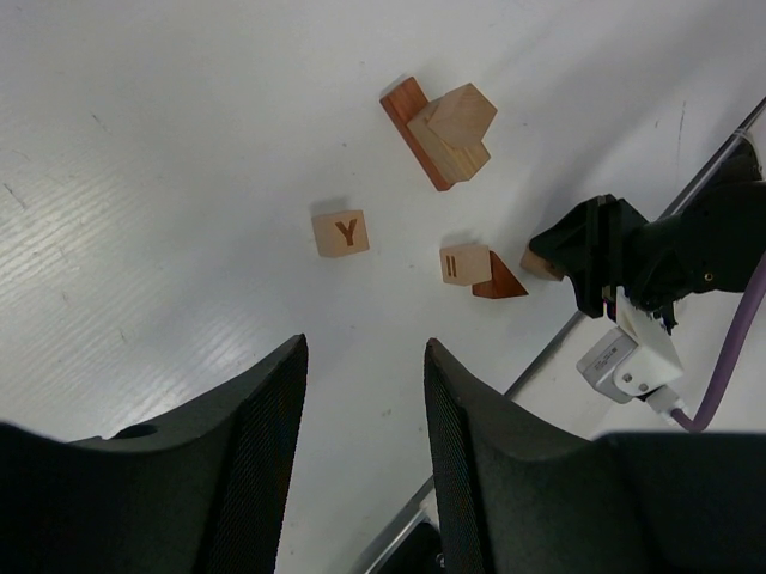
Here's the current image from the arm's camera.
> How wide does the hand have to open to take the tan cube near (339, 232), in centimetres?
~3.7 cm
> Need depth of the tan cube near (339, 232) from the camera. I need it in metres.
~0.332 m
